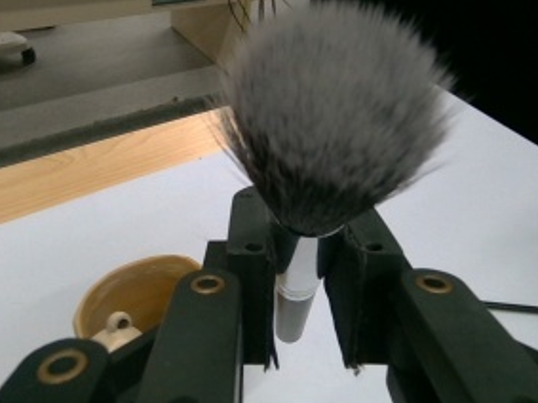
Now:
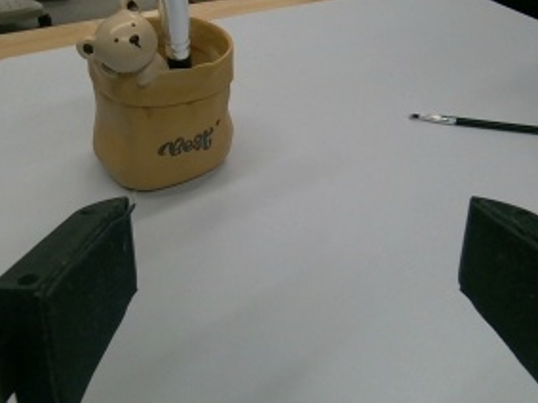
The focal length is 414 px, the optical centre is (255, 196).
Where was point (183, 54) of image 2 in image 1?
hidden
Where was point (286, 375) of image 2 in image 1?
out of view
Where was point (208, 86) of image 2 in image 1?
hidden
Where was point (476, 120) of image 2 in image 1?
hidden
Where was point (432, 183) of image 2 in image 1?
hidden
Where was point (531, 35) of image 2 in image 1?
[521, 160]
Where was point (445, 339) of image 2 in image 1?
out of view
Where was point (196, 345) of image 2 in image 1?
out of view
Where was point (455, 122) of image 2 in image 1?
hidden
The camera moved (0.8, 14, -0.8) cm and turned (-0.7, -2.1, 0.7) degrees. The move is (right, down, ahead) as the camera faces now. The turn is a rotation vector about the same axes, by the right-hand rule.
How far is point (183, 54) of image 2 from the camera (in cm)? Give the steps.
Same point in image 1: hidden, so can't triangulate
Depth ≈ 20.2 cm
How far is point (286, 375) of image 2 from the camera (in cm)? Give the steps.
Same point in image 1: out of view, so can't triangulate
Depth ≈ 17.9 cm
